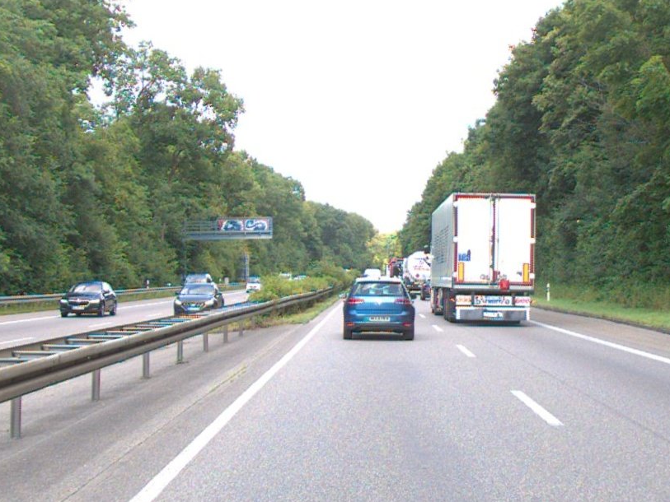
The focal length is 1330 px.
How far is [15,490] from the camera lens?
9.93 m

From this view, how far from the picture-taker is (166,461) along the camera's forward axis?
35.9 ft

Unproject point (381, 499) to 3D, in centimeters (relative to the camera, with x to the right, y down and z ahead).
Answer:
(32, 164, 917)

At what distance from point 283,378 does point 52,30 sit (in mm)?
62840

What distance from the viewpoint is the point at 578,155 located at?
2881 inches

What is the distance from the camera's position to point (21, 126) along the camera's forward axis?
68767mm

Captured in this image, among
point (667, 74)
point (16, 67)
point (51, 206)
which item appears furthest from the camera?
point (51, 206)

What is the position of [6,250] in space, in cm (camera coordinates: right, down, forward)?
(-1502, -2, 6189)

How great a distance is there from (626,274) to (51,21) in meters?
38.3

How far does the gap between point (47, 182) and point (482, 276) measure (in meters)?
32.2

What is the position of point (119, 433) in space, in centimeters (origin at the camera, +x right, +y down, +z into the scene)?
(-212, 172, 1326)

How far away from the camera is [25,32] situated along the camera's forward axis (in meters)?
72.4

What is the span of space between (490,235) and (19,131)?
1367 inches

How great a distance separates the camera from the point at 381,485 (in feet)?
31.7

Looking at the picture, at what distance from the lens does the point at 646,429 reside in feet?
43.5

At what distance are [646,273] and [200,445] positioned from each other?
159 ft

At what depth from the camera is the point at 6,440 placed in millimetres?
13752

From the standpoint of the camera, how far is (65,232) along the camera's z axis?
7224 centimetres

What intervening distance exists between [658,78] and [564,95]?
1356 inches

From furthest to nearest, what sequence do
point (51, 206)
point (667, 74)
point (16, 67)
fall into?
point (51, 206)
point (16, 67)
point (667, 74)

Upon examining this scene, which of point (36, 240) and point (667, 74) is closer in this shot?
point (667, 74)

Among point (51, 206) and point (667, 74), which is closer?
point (667, 74)
